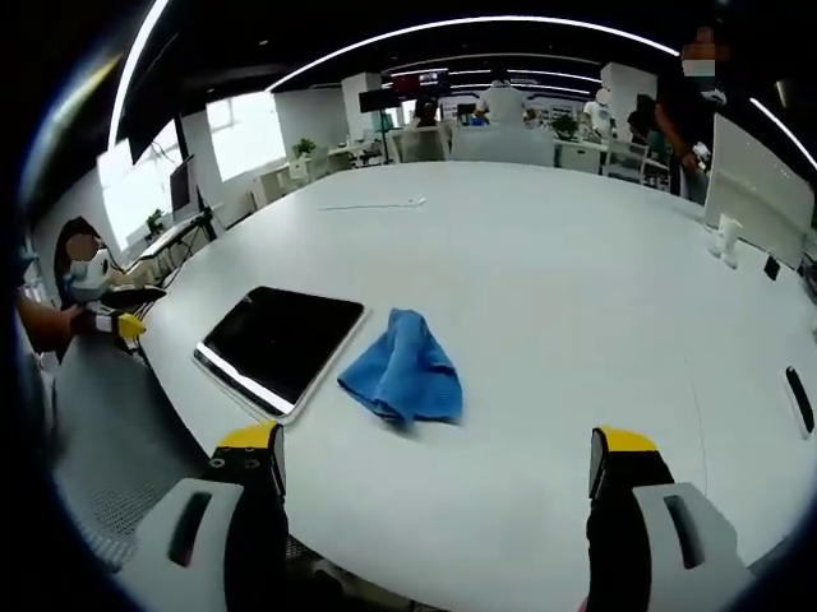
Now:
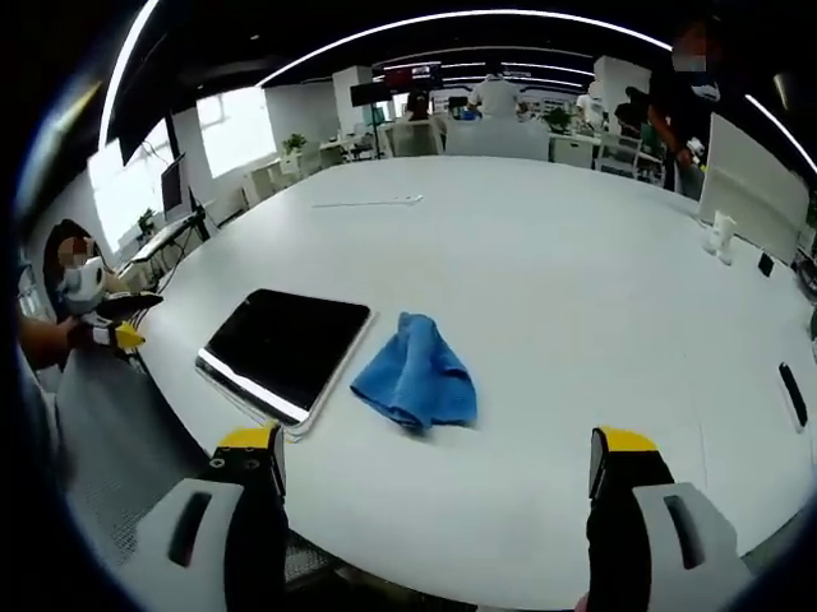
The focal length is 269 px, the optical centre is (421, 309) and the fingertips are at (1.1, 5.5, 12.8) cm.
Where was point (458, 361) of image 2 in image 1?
[446, 358]
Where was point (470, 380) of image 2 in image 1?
[456, 377]
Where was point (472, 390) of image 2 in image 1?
[459, 387]
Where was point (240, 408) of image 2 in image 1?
[234, 400]
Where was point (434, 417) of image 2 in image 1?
[417, 413]
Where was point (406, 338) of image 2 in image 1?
[394, 333]
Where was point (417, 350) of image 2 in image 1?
[404, 345]
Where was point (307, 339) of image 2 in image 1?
[300, 335]
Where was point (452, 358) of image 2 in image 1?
[440, 355]
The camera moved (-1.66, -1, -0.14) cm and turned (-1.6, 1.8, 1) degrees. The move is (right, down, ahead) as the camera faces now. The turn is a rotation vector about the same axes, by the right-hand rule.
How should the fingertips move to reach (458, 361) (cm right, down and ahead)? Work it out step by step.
Match in image 1: (446, 358)
Lens distortion: small
Corrected for the turn = (446, 358) rotated by (1.6, -1.8, -1) degrees = (438, 350)
Parallax in x = 438 − 458 = -20 px
Pixels from centre = 438 − 421 = 17 px
Depth = (focal length × move right − pixels from centre × move ahead) ÷ parallax = (269 × (-1.66) − 17 × (-0.14)) ÷ (-20) = (-446.54 − (-2.38)) ÷ (-20) = -444.16 ÷ (-20) = 22.2 cm
Right of the camera = (x − centre x) × depth ÷ focal length = (458 − 421) × 22.2 ÷ 269 = 3.1 cm
Down from the camera = (y − centre y) × depth ÷ focal length = (361 − 309) × 22.2 ÷ 269 = 4.3 cm
Offset = (right, down, depth) − fingertips = (3.1, 4.3, 22.2) − (1.1, 5.5, 12.8) = (2.0, -1.2, 9.4) cm
Between the fingers? no
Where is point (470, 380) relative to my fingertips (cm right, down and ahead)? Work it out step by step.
Match in image 1: (456, 377)
Lens distortion: small
Corrected for the turn = (456, 377) rotated by (1.6, -1.8, -1) degrees = (448, 368)
Parallax in x = 448 − 470 = -22 px
Pixels from centre = 448 − 421 = 27 px
Depth = (focal length × move right − pixels from centre × move ahead) ÷ parallax = (269 × (-1.66) − 27 × (-0.14)) ÷ (-22) = (-446.54 − (-3.78)) ÷ (-22) = -442.76 ÷ (-22) = 20.1 cm
Right of the camera ≈ 3.8 cm
Down from the camera ≈ 5.5 cm
Offset = (right, down, depth) − fingertips = (3.8, 5.5, 20.1) − (1.1, 5.5, 12.8) = (2.7, 0.0, 7.3) cm
Between the fingers? no
